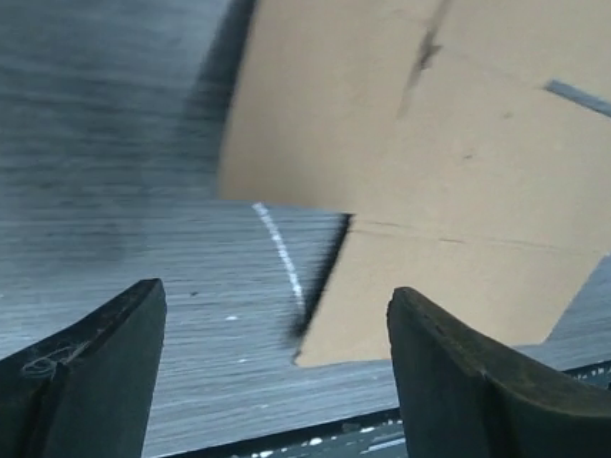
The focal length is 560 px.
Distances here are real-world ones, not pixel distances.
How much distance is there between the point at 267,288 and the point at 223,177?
49 millimetres

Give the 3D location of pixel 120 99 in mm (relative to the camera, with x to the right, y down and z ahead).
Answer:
(-44, -31, 132)

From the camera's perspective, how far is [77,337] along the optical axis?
0.327 ft

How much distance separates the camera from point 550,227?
254mm

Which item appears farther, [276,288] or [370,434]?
[370,434]

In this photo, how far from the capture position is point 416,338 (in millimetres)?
120

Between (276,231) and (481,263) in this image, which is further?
(481,263)

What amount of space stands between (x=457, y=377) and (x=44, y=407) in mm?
63

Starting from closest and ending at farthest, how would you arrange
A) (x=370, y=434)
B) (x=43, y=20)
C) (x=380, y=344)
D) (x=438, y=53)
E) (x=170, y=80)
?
(x=43, y=20) → (x=170, y=80) → (x=438, y=53) → (x=380, y=344) → (x=370, y=434)

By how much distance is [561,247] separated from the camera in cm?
26.9

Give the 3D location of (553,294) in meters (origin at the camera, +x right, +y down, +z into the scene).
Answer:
(0.126, 0.033, 0.291)

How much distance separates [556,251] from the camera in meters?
0.269

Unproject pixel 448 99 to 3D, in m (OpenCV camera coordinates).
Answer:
(0.046, -0.042, 0.182)

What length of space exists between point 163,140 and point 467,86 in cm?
10.1

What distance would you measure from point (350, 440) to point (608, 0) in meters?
0.215

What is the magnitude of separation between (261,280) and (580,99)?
0.139 meters

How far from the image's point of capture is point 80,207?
0.467ft

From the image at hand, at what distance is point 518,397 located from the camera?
74mm

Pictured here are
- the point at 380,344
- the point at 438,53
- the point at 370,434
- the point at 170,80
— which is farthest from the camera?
the point at 370,434

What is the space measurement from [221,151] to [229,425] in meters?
0.122

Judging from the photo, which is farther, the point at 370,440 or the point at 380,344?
the point at 370,440

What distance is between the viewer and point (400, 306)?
134 millimetres

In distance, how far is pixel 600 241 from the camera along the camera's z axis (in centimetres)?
28.4
